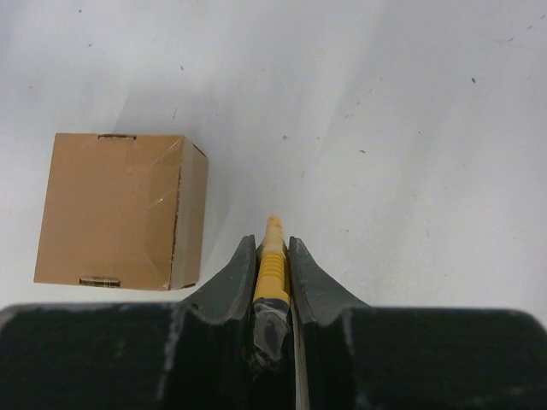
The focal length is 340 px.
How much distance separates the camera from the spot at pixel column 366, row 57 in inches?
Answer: 11.7 in.
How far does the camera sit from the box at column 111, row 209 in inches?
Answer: 9.3 in.
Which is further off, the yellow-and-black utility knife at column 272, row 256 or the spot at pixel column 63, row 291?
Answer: The spot at pixel column 63, row 291.
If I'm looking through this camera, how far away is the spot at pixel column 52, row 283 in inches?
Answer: 9.2 in.
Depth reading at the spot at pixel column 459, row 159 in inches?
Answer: 10.9 in.
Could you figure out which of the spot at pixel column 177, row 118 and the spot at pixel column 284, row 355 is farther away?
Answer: The spot at pixel column 177, row 118.
